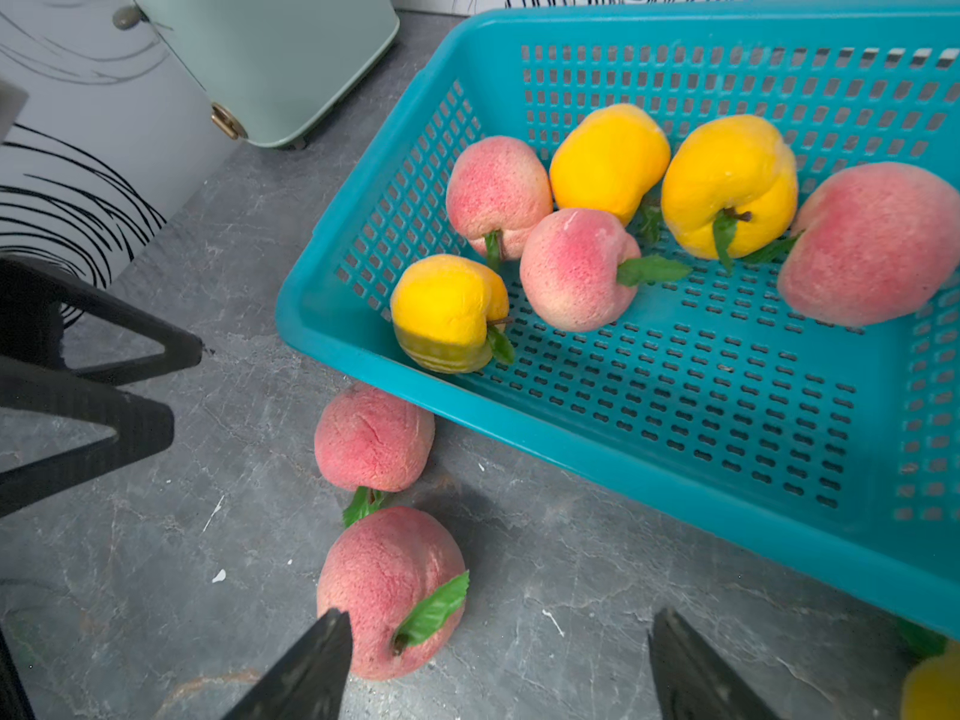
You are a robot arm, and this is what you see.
Along the horizontal axis, is the teal basket at <882, 453> left of the end effector? Yes or no? Answer: No
Quick check: is the pink peach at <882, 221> on the right side of the gripper? Yes or no? Answer: Yes
Considering only the image's vertical axis, to reach the teal basket at <882, 453>, which way does the pink peach need to move? Answer: Down
After the gripper moves 200 mm in its pointing direction, are the fingertips beyond the point level with the pink peach? Yes or no? Answer: Yes
